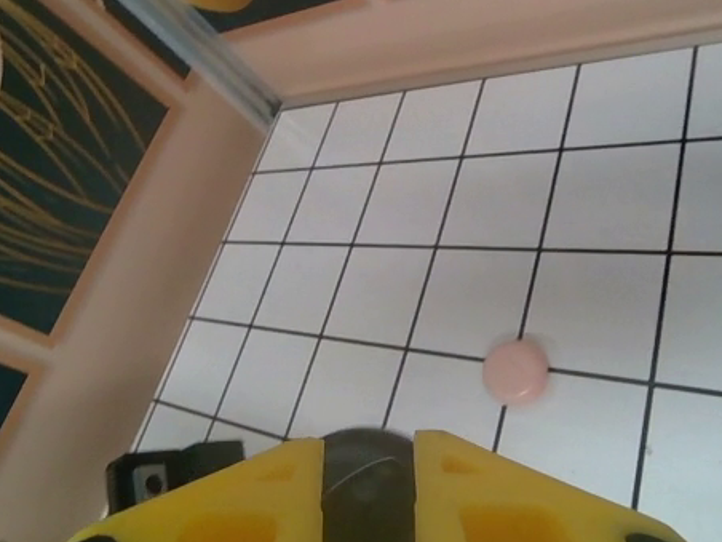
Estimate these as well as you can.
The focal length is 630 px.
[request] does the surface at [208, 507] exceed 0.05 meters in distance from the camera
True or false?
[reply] true
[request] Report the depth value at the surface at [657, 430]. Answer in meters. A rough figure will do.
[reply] 0.42 meters
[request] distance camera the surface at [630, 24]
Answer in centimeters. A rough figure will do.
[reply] 57 centimeters
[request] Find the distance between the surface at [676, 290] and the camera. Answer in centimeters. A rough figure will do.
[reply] 45 centimeters
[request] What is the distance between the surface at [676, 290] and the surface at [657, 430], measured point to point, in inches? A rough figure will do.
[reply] 4 inches
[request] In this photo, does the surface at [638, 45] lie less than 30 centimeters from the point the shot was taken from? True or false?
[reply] false
